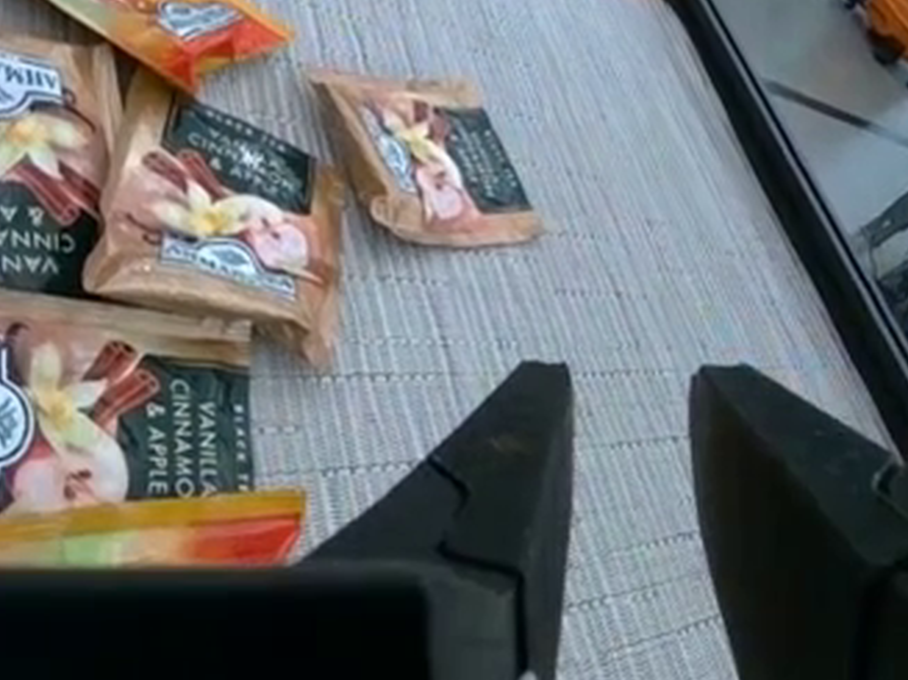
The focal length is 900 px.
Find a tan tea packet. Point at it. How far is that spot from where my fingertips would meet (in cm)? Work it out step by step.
Where the fingertips would meet: at (631, 383), depth ≈ 10.9 cm
Tan tea packet: at (220, 242), depth ≈ 22.0 cm
Ahead = object depth - fingertip depth = 22.0 - 10.9 = 11.1 cm
Right of the fingertips ≈ -9.0 cm
Down from the fingertips ≈ -1.5 cm
Distance = √(ahead² + right² + down²) = √(11.1² + (-9.0)² + (-1.5)²) = 14.4 cm
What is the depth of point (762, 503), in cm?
7.9
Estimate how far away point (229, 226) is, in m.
0.226
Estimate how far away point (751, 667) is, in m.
0.084
